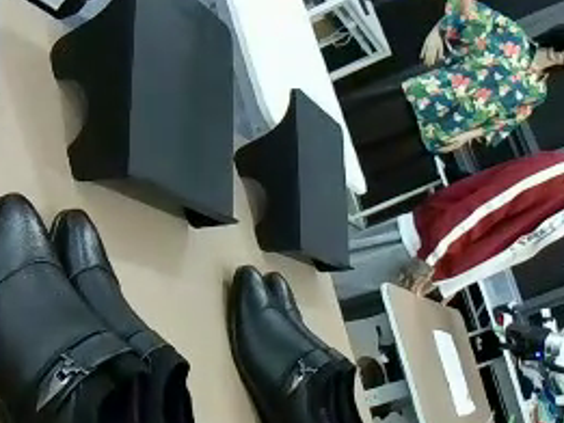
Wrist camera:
| further back: point (126, 89) or point (230, 417) | Point (230, 417). |
| distance camera to point (390, 393) | 2126mm. |
| point (282, 402) range from camera | 870mm. |
| point (37, 357) depth | 502mm. |
| point (215, 212) depth | 851mm. |
